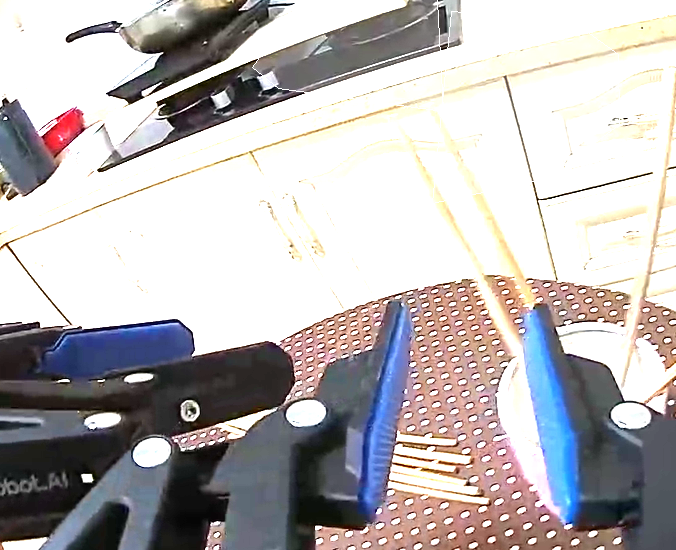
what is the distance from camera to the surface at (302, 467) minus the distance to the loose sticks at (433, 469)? -26.3 cm
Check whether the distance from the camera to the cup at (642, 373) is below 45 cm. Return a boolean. true
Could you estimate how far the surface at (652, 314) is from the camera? 33.4 cm
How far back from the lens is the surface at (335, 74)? 74.9 cm
